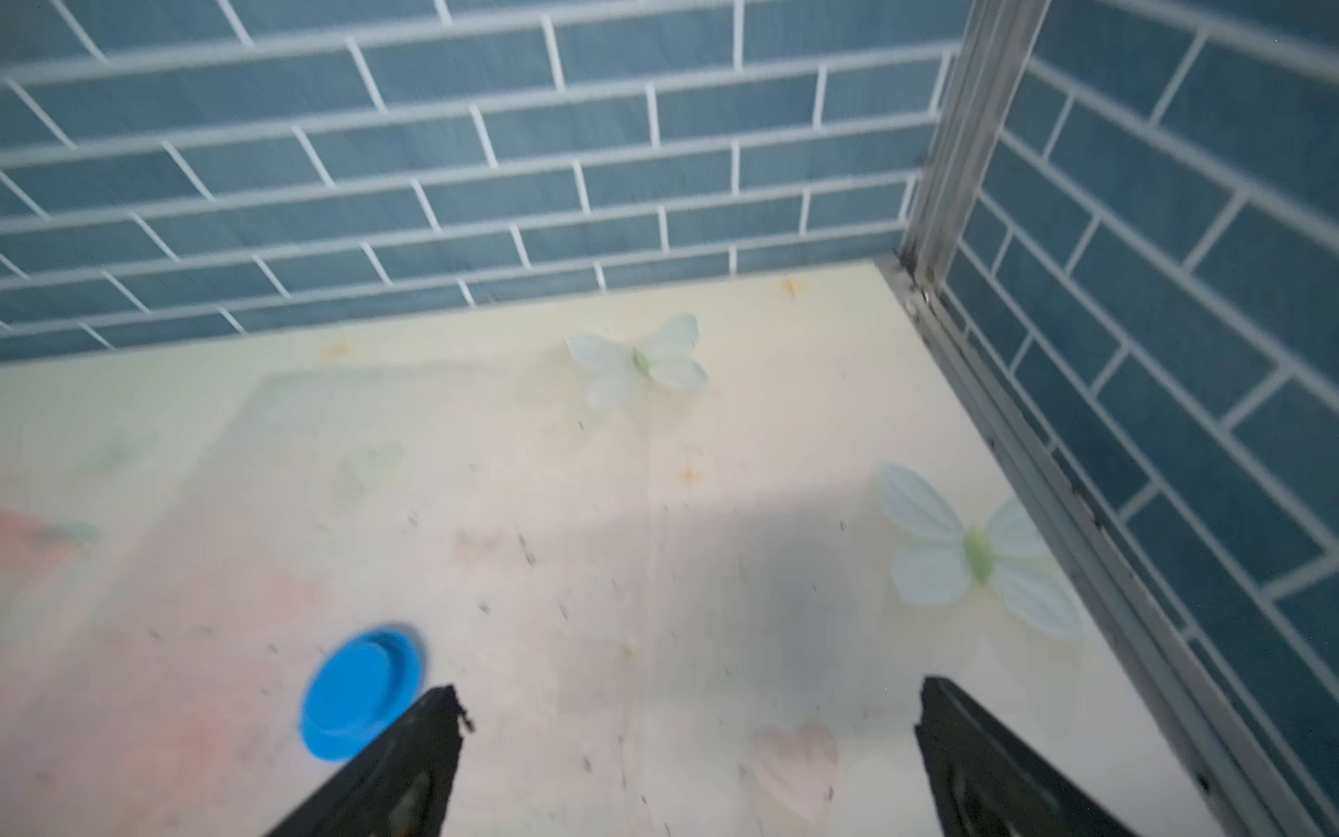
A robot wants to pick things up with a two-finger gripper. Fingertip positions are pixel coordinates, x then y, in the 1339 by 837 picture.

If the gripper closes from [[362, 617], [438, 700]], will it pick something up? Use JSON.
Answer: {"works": false, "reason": "slips"}

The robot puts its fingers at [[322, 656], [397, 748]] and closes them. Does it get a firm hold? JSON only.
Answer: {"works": true}

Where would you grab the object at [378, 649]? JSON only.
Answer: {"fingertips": [[313, 647], [412, 756]]}

